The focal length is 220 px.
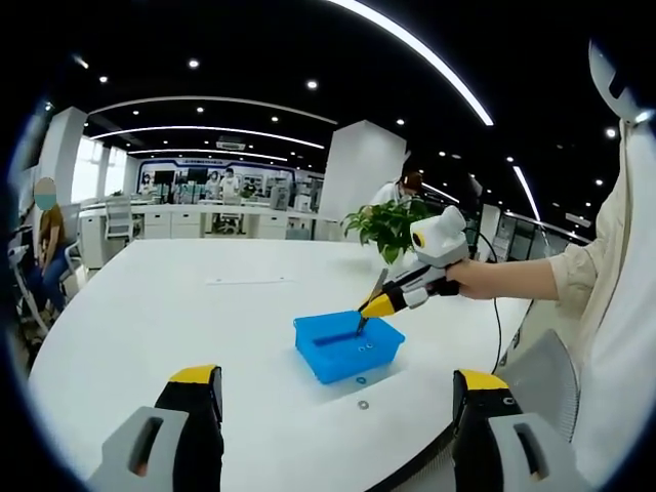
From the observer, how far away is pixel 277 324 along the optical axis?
1.378 feet

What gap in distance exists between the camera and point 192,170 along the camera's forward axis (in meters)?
3.819

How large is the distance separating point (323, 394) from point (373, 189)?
126.00 inches

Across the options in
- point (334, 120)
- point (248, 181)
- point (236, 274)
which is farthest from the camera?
point (248, 181)

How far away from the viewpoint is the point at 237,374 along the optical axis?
10.47 inches

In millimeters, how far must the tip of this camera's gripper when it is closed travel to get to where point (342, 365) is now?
193

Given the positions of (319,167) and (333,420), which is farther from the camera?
(319,167)

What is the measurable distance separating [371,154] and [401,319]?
305.0 cm

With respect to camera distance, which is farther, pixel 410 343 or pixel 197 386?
pixel 410 343

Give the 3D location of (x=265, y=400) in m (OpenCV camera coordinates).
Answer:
(-0.098, 0.180, 0.237)

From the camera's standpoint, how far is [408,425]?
0.739 feet

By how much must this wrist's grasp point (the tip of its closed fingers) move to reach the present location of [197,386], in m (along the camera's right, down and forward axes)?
(-0.068, -0.003, -0.044)

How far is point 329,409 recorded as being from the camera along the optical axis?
0.244m

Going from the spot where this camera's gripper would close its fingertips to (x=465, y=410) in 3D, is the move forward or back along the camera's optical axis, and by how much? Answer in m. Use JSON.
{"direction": "back", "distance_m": 0.050}

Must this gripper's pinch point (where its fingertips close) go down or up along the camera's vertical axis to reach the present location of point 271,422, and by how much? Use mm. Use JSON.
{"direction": "down", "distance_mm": 133}

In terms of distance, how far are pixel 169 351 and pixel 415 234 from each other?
0.432 m

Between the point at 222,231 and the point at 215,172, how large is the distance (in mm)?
1523

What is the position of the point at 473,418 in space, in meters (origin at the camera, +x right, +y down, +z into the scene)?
(0.053, 0.061, 0.057)

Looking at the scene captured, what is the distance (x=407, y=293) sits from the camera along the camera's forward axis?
0.277 m

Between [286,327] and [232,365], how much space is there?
152 mm

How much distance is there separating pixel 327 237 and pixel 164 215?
2449mm

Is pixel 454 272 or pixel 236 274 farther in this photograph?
pixel 236 274

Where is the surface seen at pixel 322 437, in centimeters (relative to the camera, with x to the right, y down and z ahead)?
(-2.1, 20.5, 19.8)

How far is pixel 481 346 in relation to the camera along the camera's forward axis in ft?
1.417

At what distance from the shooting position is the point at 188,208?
6.589 ft

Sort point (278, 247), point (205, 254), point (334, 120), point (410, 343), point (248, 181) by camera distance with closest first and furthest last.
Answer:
point (410, 343)
point (205, 254)
point (278, 247)
point (334, 120)
point (248, 181)

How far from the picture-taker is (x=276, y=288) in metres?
0.584
